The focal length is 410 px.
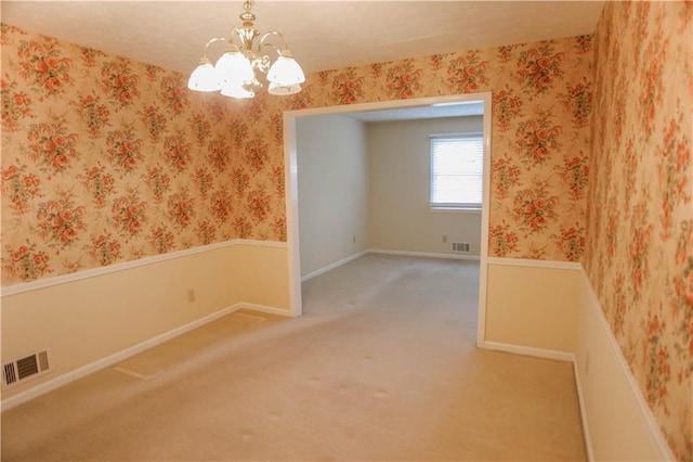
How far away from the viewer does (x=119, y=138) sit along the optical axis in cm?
317

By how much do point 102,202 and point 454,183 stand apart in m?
5.42

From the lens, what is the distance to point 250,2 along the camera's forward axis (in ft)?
6.31

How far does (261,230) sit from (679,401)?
375 cm

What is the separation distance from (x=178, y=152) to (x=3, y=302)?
1723mm

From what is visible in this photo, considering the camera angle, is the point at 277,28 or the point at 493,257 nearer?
the point at 277,28

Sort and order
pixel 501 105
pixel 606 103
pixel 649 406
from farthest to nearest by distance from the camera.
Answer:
1. pixel 501 105
2. pixel 606 103
3. pixel 649 406

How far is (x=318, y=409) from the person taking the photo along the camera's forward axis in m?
2.54

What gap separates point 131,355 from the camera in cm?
331

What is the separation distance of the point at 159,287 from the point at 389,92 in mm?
2603

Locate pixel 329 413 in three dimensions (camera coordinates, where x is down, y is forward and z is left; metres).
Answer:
(1.11, 2.49, 0.10)

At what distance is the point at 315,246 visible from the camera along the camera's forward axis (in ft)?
19.9

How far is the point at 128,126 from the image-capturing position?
10.6 feet

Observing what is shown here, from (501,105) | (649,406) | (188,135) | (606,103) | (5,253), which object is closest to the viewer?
(649,406)

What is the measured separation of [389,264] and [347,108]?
137 inches

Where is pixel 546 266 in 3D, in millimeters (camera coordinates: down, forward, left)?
(271, 3154, -1536)

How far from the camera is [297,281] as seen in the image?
422 cm

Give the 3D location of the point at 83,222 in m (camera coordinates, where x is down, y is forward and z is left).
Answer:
(-0.06, 2.97, 1.90)

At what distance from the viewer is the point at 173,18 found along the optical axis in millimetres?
2451

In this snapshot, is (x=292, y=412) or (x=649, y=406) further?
(x=292, y=412)

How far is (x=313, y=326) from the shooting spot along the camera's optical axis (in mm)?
3926

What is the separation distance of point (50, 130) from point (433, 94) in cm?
279

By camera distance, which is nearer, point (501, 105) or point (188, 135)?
point (501, 105)
